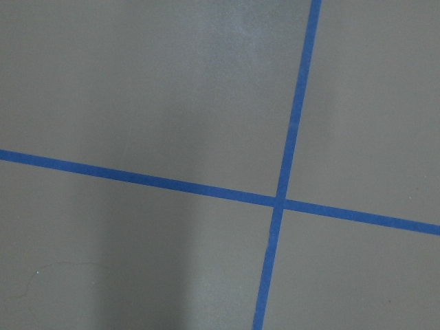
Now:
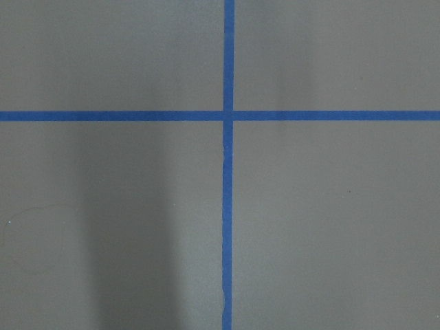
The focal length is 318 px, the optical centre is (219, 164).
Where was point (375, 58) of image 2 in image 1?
[432, 171]
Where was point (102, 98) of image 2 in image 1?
[158, 165]
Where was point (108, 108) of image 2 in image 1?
[162, 176]
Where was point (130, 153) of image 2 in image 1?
[175, 224]
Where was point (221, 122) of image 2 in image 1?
[272, 208]
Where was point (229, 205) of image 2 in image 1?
[264, 294]
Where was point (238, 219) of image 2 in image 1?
[271, 310]
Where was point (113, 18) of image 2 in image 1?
[184, 90]
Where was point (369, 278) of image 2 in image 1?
out of view
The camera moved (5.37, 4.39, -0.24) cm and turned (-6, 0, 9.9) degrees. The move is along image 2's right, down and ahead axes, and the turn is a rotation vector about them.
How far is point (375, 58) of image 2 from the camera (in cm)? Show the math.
In image 1: (432, 171)
Lens distortion: small
Corrected for the turn = (432, 171) rotated by (6, 0, -9.9) degrees = (429, 101)
Shift in x = 429 − 375 = 54 px
Pixels from centre = 429 − 219 = 210 px
Depth = (focal length × move right − pixels from centre × move ahead) / shift = (318 × 5.37 − 210 × (-0.24)) / 54 = (1707.66 − (-50.4)) / 54 = 1758.06 / 54 = 32.6 cm
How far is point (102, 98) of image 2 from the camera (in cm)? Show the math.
In image 1: (158, 165)
Lens distortion: small
Corrected for the turn = (158, 165) rotated by (6, 0, -9.9) degrees = (156, 142)
Shift in x = 156 − 102 = 54 px
Pixels from centre = 156 − 219 = -63 px
Depth = (focal length × move right − pixels from centre × move ahead) / shift = (318 × 5.37 − (-63) × (-0.24)) / 54 = (1707.66 − 15.12) / 54 = 1692.54 / 54 = 31.3 cm
